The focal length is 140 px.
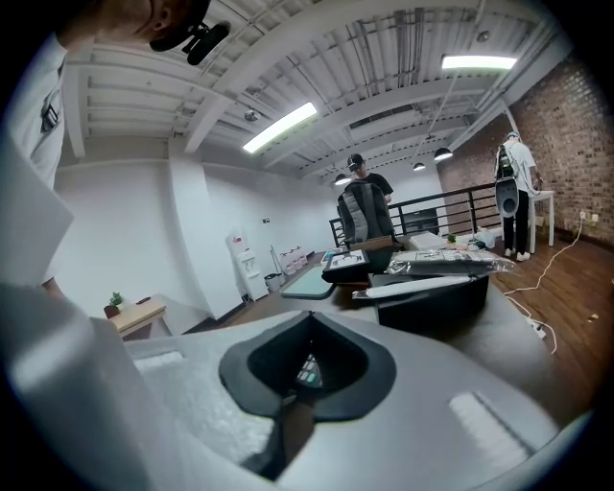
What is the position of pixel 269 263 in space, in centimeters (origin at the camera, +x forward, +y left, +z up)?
(309.9, 94.6, -43.0)

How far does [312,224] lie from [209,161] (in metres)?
3.426

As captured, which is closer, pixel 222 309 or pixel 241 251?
pixel 222 309

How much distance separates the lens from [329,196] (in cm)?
627.6

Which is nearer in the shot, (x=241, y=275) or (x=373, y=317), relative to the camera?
(x=373, y=317)

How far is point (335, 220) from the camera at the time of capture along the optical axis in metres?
3.110

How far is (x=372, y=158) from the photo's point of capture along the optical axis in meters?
4.740

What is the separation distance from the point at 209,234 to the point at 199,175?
919mm

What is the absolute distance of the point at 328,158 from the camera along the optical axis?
13.248 feet

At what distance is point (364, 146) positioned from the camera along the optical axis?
3477 mm

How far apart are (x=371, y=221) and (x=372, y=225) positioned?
0.027 meters

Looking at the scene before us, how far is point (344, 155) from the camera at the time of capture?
12.492 feet

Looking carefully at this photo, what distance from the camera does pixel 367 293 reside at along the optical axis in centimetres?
29.1

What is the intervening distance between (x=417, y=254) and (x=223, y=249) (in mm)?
2389

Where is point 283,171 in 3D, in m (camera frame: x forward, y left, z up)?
(3.897, 0.828, 2.100)

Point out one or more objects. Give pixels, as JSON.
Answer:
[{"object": "person", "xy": [380, 181]}]

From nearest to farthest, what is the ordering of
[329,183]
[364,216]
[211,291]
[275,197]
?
[364,216] < [211,291] < [275,197] < [329,183]

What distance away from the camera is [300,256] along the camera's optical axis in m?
3.756
